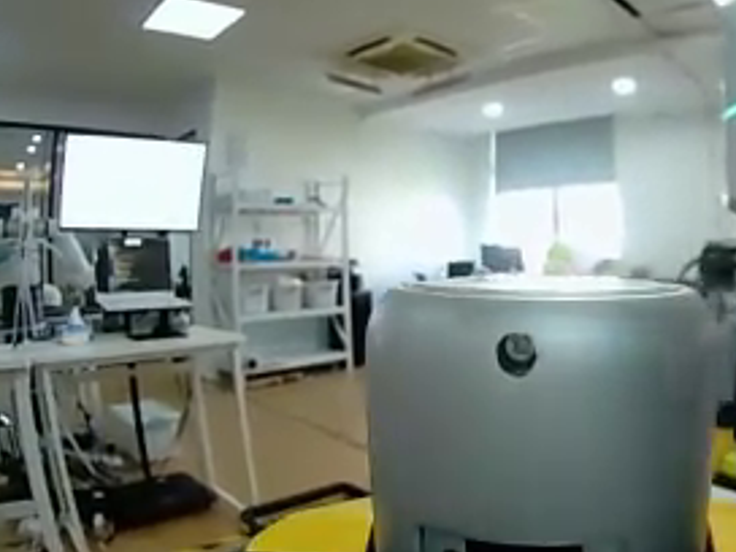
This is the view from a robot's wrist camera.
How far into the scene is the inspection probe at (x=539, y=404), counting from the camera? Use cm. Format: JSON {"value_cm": 6.5}
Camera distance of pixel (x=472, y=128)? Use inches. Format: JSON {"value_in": 235.3}
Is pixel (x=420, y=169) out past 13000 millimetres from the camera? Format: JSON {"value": false}
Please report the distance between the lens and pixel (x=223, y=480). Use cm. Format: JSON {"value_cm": 259.3}
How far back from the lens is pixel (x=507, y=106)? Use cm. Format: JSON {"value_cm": 522.2}
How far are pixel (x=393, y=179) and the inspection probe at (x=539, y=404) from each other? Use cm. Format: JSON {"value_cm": 592.5}
